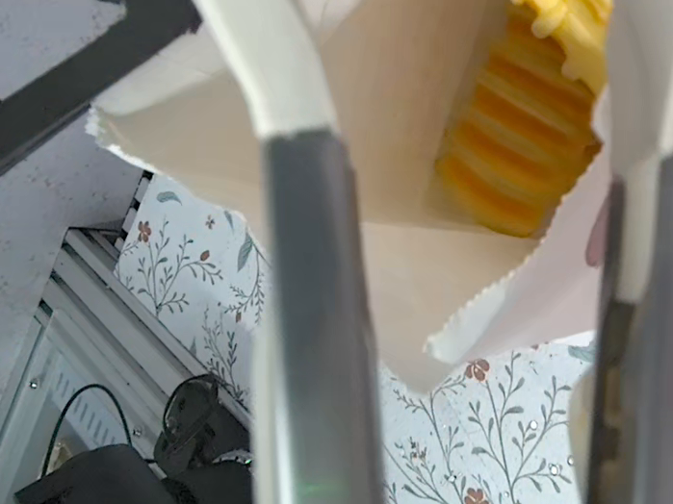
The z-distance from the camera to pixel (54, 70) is 17.5 centimeters.
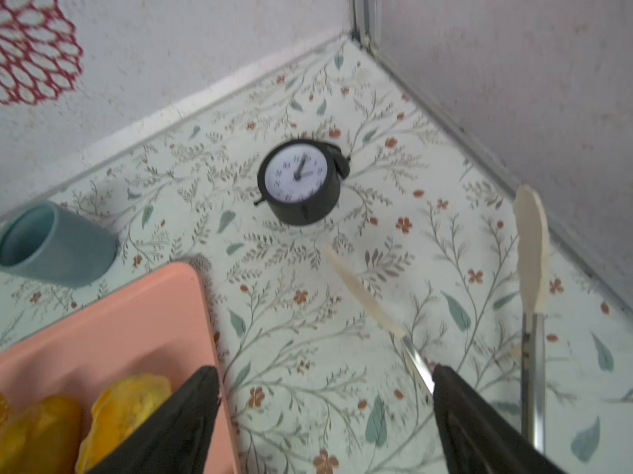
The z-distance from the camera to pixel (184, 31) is 37.4 centimeters.
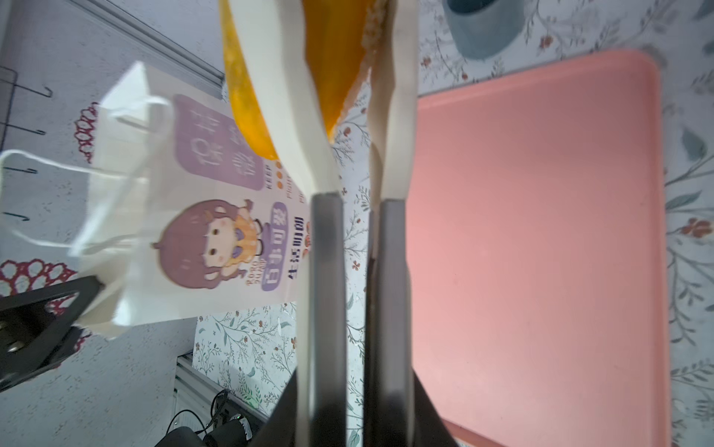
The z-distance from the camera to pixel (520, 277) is 26.3 centimeters.
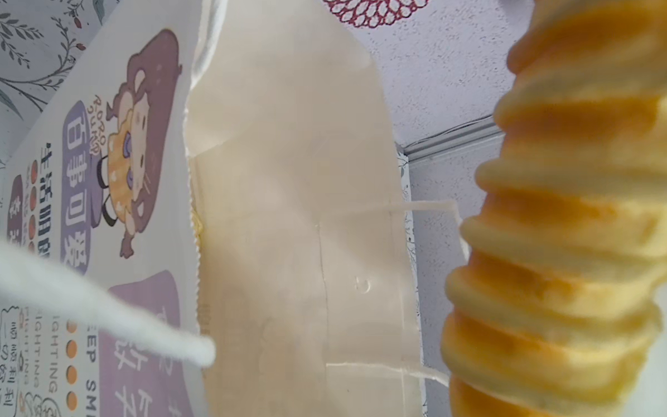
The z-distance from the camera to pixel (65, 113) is 17.9 centimeters.
